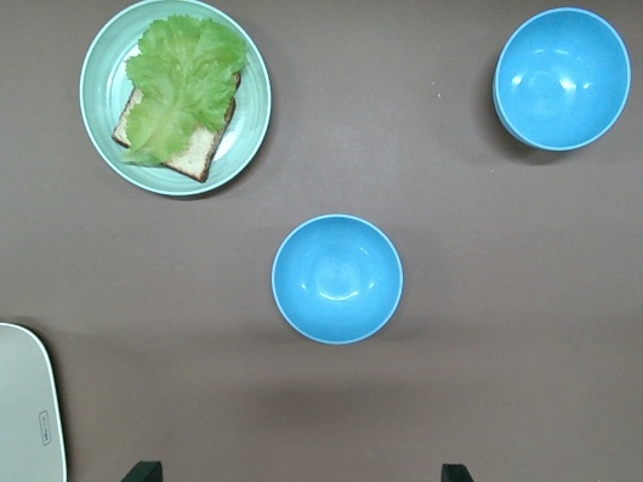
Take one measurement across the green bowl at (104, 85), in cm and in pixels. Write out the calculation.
Real size: about 20.5 cm
Opposite edges: (80, 98), (271, 98)
Size in pixels = 271 - 80 = 191 px
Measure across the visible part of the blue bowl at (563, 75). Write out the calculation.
Real size: about 13.3 cm
Opposite edges: (494, 79), (630, 79)
Size in pixels = 630 - 494 = 136 px
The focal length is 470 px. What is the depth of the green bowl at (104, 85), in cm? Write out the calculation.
Distance = focal length * real size / size in pixels = 470 * 20.5 / 191 = 50.4 cm
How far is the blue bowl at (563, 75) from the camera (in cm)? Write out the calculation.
Distance = focal length * real size / size in pixels = 470 * 13.3 / 136 = 46.0 cm
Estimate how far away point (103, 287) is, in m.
0.55
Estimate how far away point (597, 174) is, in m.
0.53
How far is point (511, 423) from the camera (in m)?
0.56
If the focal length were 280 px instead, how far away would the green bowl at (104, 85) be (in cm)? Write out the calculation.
Distance = focal length * real size / size in pixels = 280 * 20.5 / 191 = 30.1 cm
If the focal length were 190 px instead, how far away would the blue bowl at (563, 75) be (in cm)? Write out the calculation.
Distance = focal length * real size / size in pixels = 190 * 13.3 / 136 = 18.6 cm
